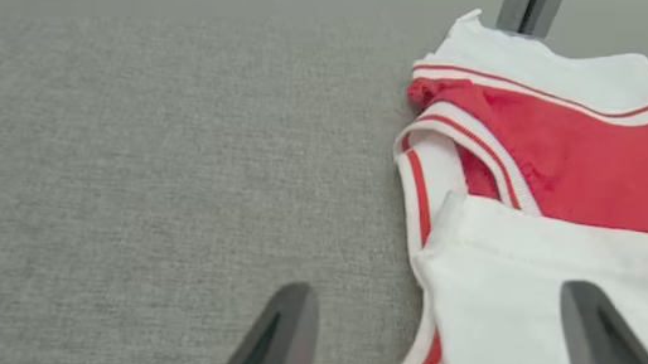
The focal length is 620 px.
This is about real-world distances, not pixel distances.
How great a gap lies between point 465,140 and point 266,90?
91mm

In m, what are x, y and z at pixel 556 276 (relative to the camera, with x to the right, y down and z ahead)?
(0.070, 0.028, 0.178)

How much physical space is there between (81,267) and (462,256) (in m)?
0.105

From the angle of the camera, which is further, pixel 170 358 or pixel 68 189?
pixel 68 189

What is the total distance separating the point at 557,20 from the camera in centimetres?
71.6

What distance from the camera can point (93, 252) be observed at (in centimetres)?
18.6

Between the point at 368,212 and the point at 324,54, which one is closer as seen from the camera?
the point at 368,212

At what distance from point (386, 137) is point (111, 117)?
9.8 cm

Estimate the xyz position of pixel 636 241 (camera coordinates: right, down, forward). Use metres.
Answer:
(0.102, 0.019, 0.189)

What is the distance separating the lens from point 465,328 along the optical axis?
0.497ft

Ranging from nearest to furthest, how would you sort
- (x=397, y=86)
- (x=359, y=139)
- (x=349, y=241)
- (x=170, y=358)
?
(x=170, y=358), (x=349, y=241), (x=359, y=139), (x=397, y=86)

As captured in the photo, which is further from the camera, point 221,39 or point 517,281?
point 221,39

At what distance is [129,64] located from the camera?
10.54 inches

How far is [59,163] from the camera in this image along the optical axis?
21.4 cm

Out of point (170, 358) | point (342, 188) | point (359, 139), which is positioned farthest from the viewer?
point (359, 139)

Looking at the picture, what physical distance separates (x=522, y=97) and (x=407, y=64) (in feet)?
0.220

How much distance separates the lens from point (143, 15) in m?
0.309

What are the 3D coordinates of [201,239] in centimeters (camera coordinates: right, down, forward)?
(-3.5, 1.8, 19.3)

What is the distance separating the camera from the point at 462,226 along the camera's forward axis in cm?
18.8

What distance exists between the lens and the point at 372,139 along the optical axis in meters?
0.248

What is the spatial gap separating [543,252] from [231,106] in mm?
132

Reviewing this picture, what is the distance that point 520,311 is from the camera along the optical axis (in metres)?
0.161

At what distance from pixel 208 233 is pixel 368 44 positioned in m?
0.166
